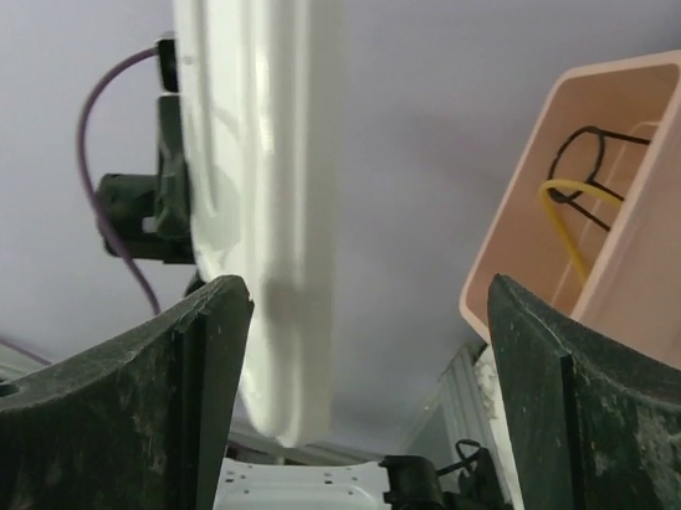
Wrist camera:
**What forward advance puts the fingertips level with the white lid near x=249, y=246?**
approx. 16 mm

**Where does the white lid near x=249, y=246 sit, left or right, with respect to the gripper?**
left

